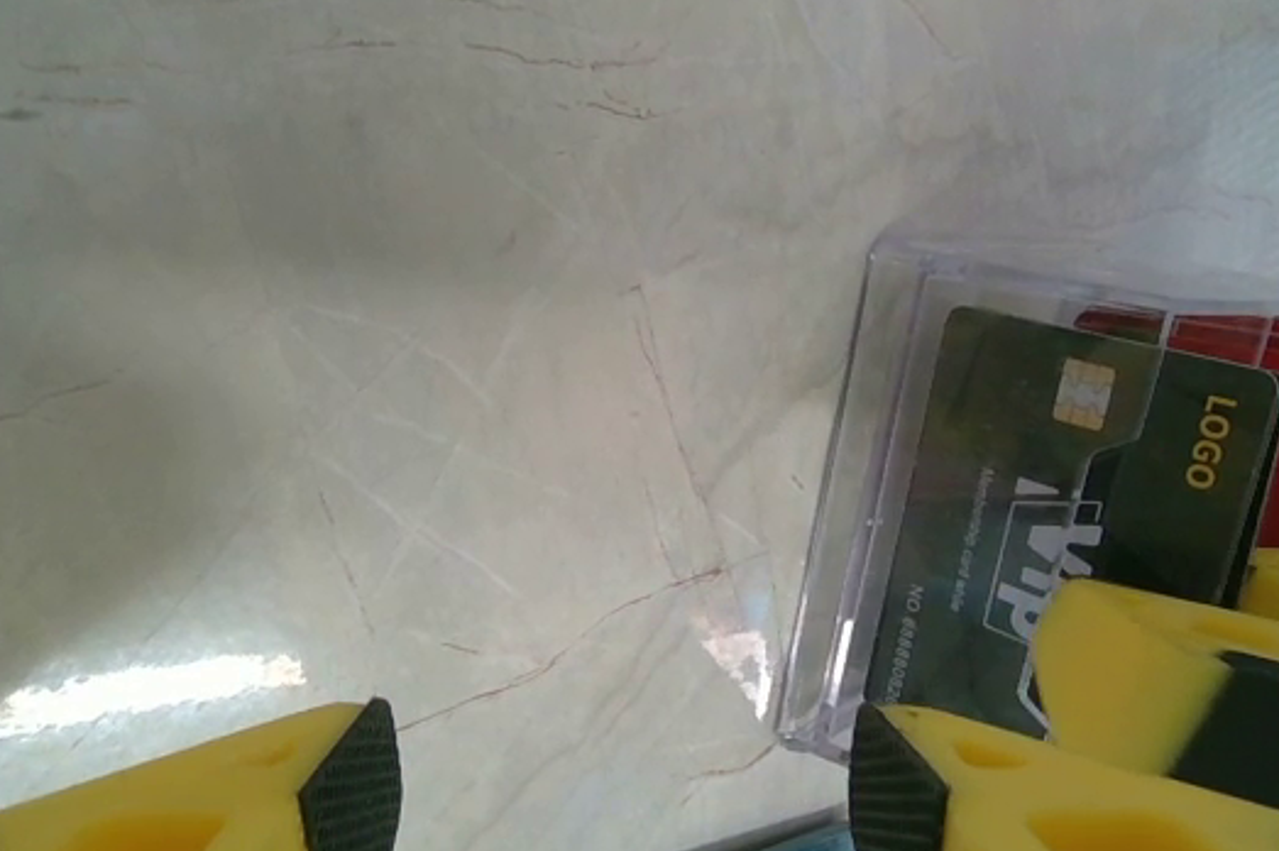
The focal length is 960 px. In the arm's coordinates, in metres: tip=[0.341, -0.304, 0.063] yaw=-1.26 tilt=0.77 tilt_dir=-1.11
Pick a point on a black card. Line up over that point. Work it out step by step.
Black card: pixel (1047, 512)
Going straight down, the gripper lands at: (387, 585)
Gap right in the picture ≈ 0.110 m
Gap up in the picture ≈ -0.014 m, after correcting for the viewing angle (in raw pixels, the point is above the landing spot)
Picture right, in the arm's axes = (cos(yaw), sin(yaw)) = (cos(-1.26), sin(-1.26)) = (0.306, -0.952)
Picture up, in the arm's axes = (-sin(yaw), cos(yaw)) = (0.952, 0.306)
Move = gap right × picture right + gap up × picture up = 0.110 × (0.306, -0.952) + (-0.014) × (0.952, 0.306) = (0.020, -0.109) m
New position = tip + move = (0.341, -0.304) + (0.020, -0.109) = (0.361, -0.413) m
Length of the move = √(0.020² + (-0.109)²) = 0.111 m
Lined up before moving (within 0.02 m)? 0.111 ≥ 0.02, so no
